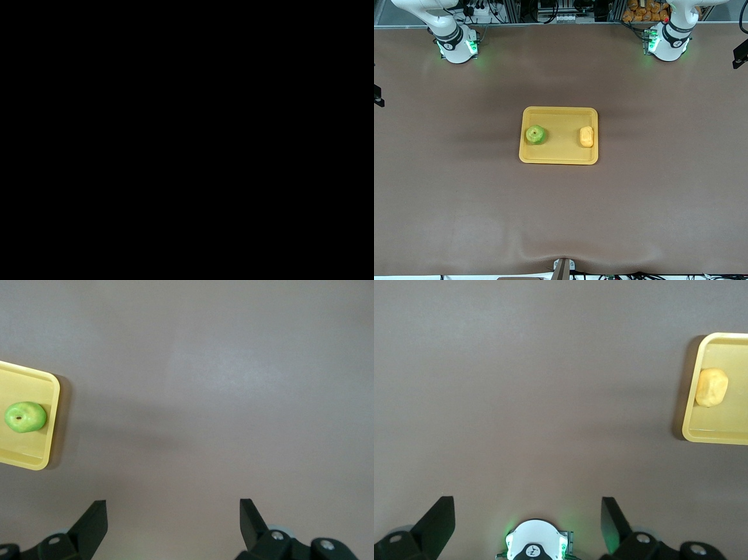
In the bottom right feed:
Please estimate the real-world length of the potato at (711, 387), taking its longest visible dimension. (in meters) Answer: 0.089 meters.
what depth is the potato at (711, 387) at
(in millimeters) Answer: Around 565 millimeters.
